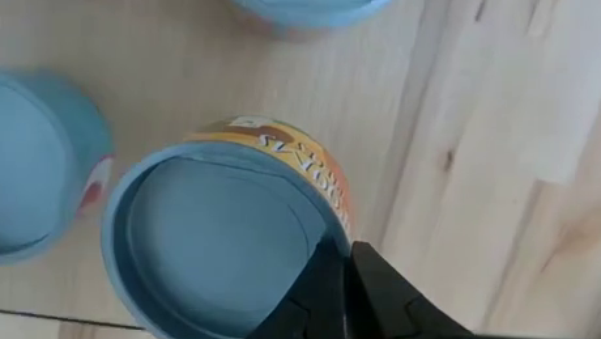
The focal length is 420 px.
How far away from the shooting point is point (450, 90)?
22.6cm

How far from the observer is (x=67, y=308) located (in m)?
0.226

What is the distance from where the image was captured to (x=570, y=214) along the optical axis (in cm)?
25.0

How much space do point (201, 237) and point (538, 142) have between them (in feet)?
0.664

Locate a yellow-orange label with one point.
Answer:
(290, 149)

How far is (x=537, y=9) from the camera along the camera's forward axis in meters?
0.222

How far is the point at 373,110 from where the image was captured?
18.4cm

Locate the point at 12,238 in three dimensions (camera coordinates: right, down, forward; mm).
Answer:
(-111, 27, 159)

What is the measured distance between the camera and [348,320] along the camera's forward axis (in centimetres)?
8.6

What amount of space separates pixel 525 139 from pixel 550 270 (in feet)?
0.280

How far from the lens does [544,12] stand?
0.730ft

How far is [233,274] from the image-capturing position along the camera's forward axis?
0.119m

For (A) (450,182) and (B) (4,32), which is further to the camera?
(A) (450,182)

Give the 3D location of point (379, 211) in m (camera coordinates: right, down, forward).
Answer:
(0.044, 0.023, 0.238)

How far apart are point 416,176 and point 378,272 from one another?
157mm

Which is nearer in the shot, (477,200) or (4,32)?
(4,32)

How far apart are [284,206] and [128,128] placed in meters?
0.101

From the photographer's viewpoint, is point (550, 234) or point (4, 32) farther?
point (550, 234)
